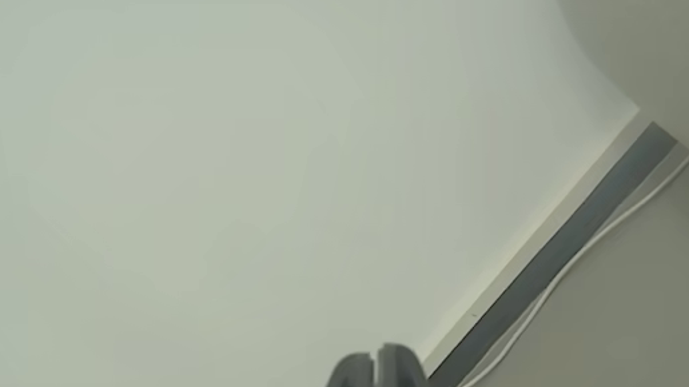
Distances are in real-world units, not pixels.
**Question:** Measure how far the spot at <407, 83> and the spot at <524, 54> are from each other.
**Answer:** 0.123 meters

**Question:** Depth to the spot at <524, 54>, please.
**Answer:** 0.699 meters

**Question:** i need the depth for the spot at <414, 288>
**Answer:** 0.817 meters

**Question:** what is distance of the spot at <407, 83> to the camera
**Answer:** 0.695 meters

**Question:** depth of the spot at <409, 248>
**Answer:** 0.788 meters

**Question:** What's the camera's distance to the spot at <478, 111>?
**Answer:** 0.721 meters

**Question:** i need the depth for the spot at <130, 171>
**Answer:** 0.695 meters

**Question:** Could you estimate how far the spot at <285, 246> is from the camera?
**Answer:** 0.761 meters

